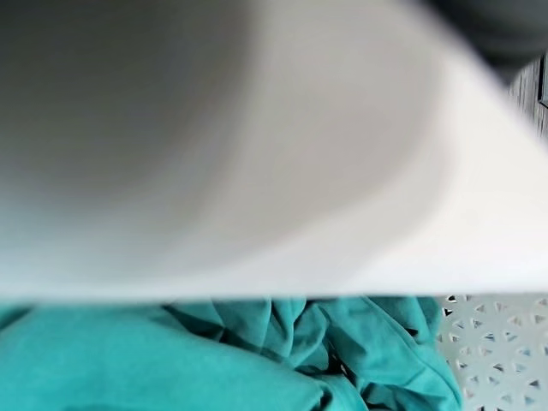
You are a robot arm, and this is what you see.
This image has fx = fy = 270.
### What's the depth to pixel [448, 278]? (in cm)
6.6 centimeters.

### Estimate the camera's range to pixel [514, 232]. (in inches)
2.5 inches.

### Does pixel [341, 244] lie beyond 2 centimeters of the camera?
Yes.

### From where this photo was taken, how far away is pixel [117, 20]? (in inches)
1.4 inches.

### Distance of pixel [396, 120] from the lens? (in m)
0.048 meters.

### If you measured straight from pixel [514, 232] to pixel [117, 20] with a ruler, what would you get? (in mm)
88 millimeters.

